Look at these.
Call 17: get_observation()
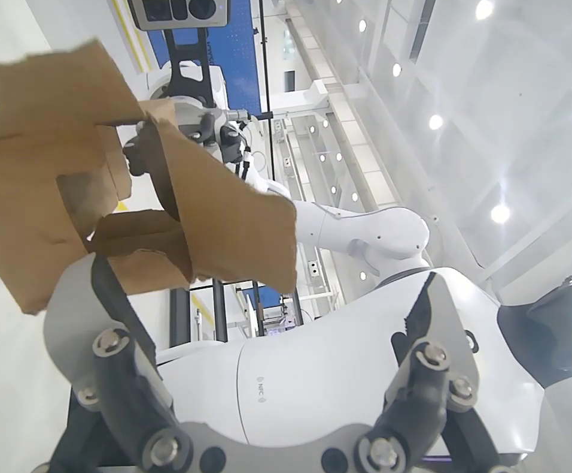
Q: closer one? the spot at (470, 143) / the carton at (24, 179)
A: carton at (24, 179)
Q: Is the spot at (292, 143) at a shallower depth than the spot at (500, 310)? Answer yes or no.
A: no
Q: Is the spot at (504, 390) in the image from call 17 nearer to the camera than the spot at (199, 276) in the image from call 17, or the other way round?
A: spot at (199, 276) in the image from call 17
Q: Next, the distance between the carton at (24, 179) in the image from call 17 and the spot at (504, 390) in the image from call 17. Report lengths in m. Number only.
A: 0.499
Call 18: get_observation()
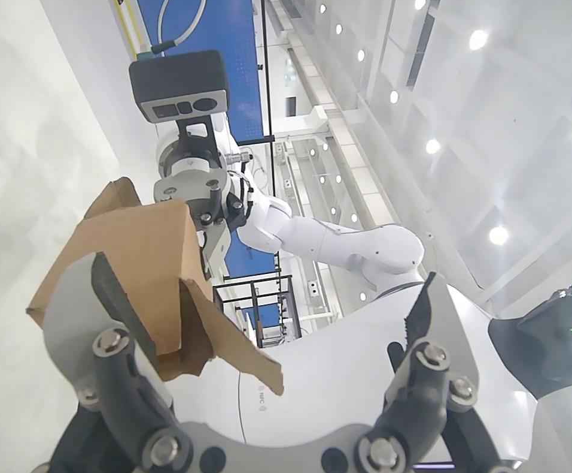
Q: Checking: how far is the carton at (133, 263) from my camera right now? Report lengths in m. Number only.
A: 0.159
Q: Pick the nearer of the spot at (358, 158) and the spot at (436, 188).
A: spot at (436, 188)
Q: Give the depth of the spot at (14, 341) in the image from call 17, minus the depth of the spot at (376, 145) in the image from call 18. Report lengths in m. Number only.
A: -5.581
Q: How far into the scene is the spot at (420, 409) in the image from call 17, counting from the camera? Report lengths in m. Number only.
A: 0.065
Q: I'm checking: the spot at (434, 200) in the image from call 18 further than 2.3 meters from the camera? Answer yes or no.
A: yes
